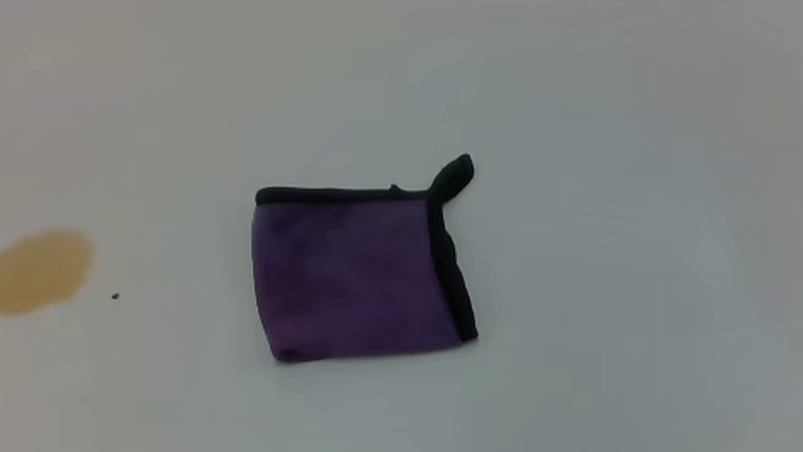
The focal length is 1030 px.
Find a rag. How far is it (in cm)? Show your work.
Pixel: (360, 277)
Endpoints: (254, 268), (455, 253)
Size in pixels = √((455 − 254)² + (268 − 253)²) = 202 px
True size ≈ 11.4 cm
Depth = focal length × true size ÷ size in pixels = 1030 × 11.4 ÷ 202 = 58.1 cm
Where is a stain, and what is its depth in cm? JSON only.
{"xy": [29, 274], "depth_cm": 59.2}
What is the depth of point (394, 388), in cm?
55.1
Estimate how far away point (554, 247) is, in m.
0.601
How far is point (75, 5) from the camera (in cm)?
71.5
